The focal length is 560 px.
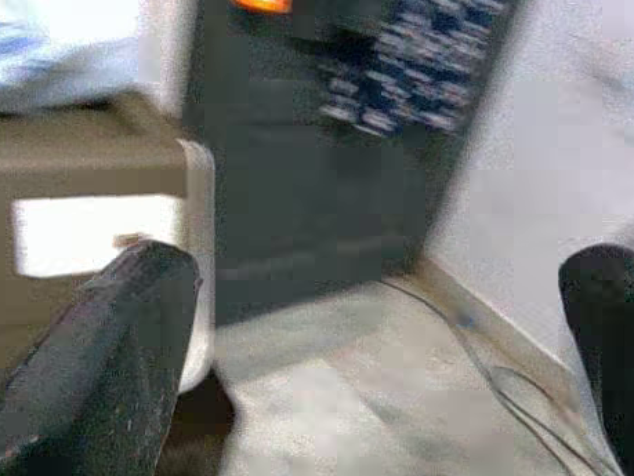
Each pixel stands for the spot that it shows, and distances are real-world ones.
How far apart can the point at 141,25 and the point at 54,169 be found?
168 millimetres

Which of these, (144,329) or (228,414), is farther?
(228,414)

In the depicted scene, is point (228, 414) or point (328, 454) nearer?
point (228, 414)

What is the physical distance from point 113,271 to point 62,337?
0.017 meters

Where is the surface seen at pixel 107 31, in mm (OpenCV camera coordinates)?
(-165, -163, 445)

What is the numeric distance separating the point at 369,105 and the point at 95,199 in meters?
0.730

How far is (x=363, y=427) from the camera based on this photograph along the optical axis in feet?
3.755

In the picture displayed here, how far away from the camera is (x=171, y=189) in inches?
16.63

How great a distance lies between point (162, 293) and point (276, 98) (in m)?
0.958

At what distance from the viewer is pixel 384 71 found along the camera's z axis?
3.310 feet

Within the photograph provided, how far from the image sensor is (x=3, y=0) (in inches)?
14.78

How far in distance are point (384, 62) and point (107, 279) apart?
986mm

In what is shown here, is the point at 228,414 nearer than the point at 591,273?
No

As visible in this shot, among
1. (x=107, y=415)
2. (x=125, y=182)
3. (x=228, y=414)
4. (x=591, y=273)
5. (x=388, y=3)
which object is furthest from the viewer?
(x=388, y=3)

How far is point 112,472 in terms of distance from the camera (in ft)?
0.226

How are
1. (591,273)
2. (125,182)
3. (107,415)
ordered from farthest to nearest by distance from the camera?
(125,182) > (591,273) > (107,415)

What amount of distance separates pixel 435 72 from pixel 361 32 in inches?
10.26

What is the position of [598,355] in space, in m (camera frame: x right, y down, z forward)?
(0.045, 0.019, 0.088)

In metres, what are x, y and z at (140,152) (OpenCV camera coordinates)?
(-0.131, -0.063, 0.421)

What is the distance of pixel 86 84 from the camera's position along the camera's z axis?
0.437 metres

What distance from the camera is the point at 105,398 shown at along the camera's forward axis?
0.065 m

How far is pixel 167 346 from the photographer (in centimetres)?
8.8

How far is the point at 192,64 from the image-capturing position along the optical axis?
0.884 meters
